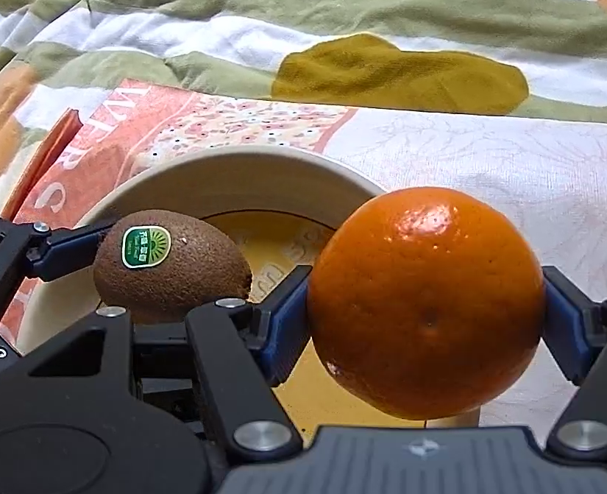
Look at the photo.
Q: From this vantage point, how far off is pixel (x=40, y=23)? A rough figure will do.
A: 0.75m
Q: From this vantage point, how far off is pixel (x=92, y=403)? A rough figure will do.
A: 0.07m
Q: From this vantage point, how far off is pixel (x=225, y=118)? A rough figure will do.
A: 0.32m
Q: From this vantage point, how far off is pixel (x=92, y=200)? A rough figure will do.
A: 0.30m
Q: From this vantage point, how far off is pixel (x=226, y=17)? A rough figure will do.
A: 0.62m
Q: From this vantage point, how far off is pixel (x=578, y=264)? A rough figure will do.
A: 0.21m
